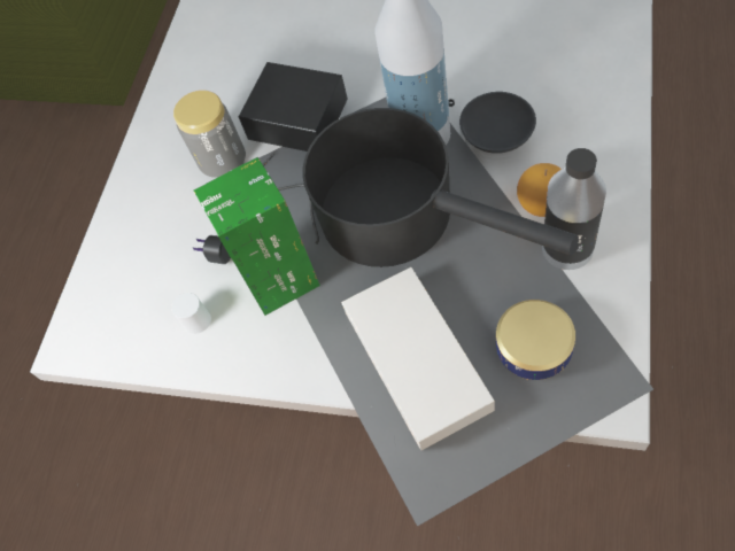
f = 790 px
Prompt: how far apart the box at 292,106 and the can at 535,339
Answer in cm. Round it.
Response: 45 cm.

Prompt: Given the can at 535,339 and the box at 292,106, return the one closer to the camera.
Response: The can.

Prompt: What is the depth value of the plug at 214,250 in cm? Round it.
Response: 96 cm.

Prompt: Less than 38 cm between the lens and the spot at 317,209?
Response: No.

Prompt: distance camera the spot at 445,131
Answer in cm. Round it.
Response: 100 cm.

Prompt: Would the spot at 717,15 be more than 300 cm from the camera in this shot?
Response: No.

Prompt: What's the distance between the spot at 399,359 and the plug at 214,250 in cm? Round it.
Response: 27 cm.

Prompt: Report the point-to-point distance between the spot at 317,209 and the spot at 717,15. Answer in cm. Round it.
Response: 155 cm.

